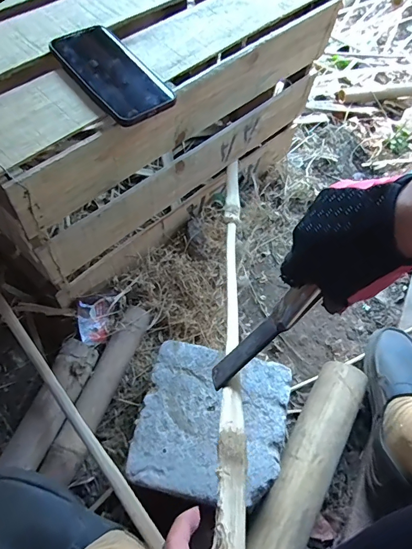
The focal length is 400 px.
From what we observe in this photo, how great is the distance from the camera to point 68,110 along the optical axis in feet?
1.456

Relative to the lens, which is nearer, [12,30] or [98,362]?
[12,30]

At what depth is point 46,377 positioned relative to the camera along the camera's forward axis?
1.768 ft

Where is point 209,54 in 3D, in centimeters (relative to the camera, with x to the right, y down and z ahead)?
(0.5, -29.1, 52.7)

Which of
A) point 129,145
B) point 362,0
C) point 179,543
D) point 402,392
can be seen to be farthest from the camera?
point 362,0

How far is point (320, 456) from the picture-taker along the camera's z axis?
0.546m

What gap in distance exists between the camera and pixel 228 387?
39.3cm

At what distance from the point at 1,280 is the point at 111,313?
211mm

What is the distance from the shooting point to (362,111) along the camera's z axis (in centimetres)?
100.8

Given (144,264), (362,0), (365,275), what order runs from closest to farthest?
(365,275), (144,264), (362,0)

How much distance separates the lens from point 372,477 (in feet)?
1.797

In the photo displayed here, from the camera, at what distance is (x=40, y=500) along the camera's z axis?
0.472 metres

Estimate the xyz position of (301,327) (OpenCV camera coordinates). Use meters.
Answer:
(0.172, 0.096, 0.721)

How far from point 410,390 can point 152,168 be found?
66.3 cm

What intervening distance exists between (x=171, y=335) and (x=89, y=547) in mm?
326

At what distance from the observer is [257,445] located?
0.517 meters

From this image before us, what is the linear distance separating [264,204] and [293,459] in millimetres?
479

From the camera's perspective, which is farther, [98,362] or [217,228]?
[217,228]

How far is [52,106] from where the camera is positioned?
1.454ft

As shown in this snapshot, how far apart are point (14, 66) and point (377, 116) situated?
2.876 feet

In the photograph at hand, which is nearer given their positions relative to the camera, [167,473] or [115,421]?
[167,473]

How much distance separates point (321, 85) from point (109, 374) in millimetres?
914

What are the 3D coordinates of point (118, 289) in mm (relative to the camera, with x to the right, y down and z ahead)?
(-149, 25, 682)
